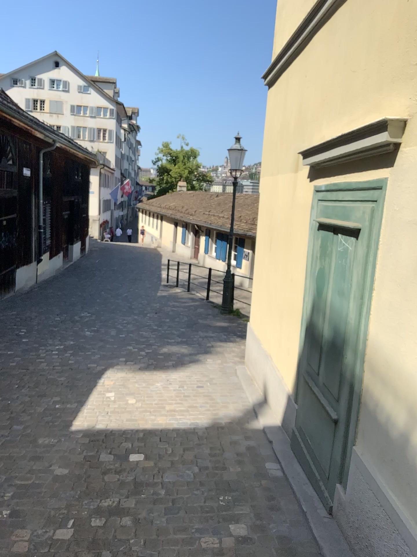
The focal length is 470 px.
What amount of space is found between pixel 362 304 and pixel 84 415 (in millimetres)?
2816

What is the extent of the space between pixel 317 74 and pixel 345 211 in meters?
1.45

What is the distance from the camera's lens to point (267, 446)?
3.62 metres

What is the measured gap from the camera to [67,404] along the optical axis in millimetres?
4359

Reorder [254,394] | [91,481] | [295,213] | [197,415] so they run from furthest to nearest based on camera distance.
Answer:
1. [254,394]
2. [197,415]
3. [295,213]
4. [91,481]

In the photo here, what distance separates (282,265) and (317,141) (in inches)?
54.1

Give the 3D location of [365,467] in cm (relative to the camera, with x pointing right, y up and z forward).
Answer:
(74, -91, 222)

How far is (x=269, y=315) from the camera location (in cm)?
468

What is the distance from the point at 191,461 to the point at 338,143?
7.75 feet

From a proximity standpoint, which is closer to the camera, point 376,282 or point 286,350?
point 376,282

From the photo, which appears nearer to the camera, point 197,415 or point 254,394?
point 197,415

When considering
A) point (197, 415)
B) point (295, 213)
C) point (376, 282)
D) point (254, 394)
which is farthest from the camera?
point (254, 394)

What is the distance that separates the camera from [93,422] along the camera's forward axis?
4020mm

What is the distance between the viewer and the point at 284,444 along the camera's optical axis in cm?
363

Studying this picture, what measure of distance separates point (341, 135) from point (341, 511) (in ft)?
6.82

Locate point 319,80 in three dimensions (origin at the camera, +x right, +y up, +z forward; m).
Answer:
(0.81, 1.45, 3.45)

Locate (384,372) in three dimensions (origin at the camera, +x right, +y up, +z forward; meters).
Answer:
(0.78, -0.43, 2.09)

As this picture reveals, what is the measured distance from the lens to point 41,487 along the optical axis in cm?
289

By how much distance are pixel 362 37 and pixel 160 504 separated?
288 centimetres

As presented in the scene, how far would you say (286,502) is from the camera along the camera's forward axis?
279 centimetres

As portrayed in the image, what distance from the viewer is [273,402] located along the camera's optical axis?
424 cm

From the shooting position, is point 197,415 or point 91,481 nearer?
point 91,481

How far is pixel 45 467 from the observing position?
10.4 ft
